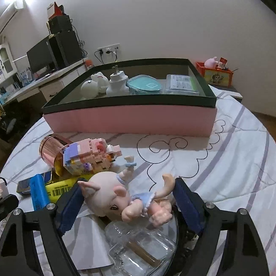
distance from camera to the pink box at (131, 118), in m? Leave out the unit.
0.169
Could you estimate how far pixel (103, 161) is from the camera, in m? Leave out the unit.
0.124
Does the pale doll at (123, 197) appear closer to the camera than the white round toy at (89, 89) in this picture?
Yes
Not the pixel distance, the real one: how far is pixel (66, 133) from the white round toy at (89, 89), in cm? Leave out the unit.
10.9
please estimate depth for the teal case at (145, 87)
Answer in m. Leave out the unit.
0.212
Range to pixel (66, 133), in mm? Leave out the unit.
211
